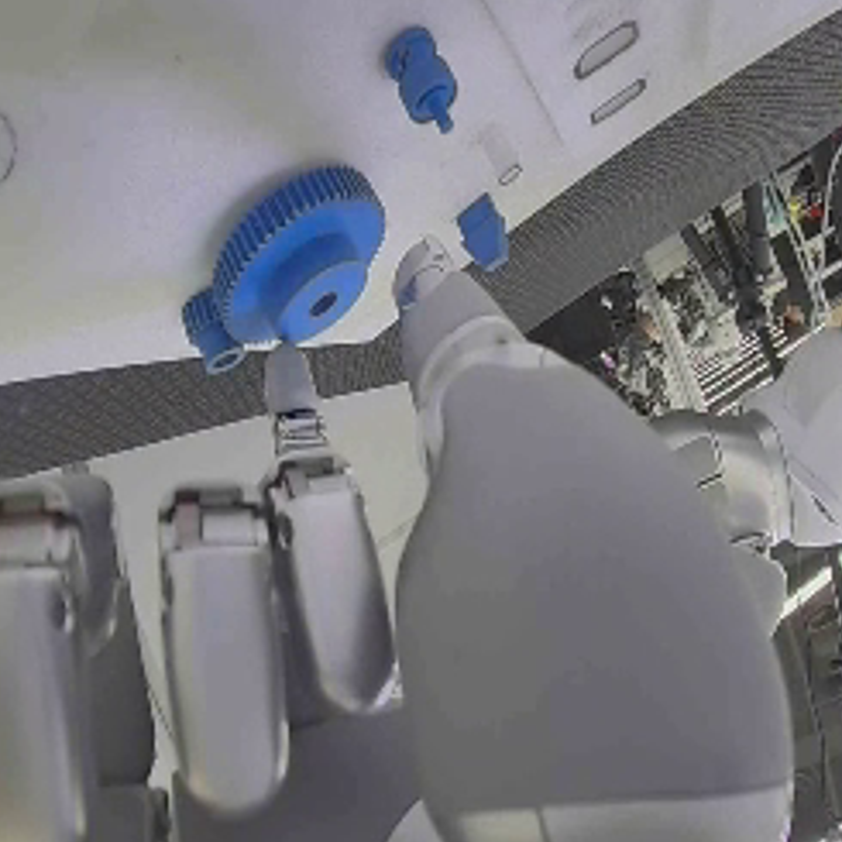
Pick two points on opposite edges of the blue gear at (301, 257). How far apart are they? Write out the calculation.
True span ≈ 5.6 cm
Opposite edges: (230, 329), (369, 190)
Span in the image = √((369 − 230)² + (329 − 190)²) = 197 px
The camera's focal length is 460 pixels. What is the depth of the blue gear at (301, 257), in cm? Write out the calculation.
Depth = focal length × true span ÷ span in the image = 460 × 5.6 ÷ 197 = 13.1 cm
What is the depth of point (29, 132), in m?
0.064
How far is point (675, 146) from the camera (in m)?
0.244
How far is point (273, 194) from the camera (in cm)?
12.5
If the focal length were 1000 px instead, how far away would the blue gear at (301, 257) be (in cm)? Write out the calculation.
Depth = focal length × true span ÷ span in the image = 1000 × 5.6 ÷ 197 = 28.4 cm
